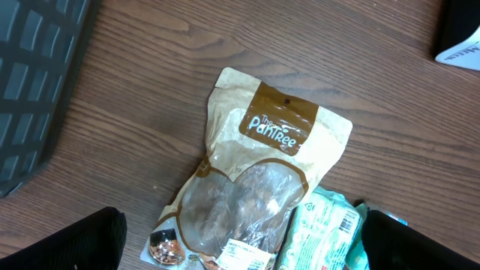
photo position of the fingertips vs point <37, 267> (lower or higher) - higher
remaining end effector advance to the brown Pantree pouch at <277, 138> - 15.4 centimeters
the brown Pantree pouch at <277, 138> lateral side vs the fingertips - right
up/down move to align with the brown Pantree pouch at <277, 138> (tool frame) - 4.1 centimeters down
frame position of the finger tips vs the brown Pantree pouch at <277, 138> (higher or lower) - lower
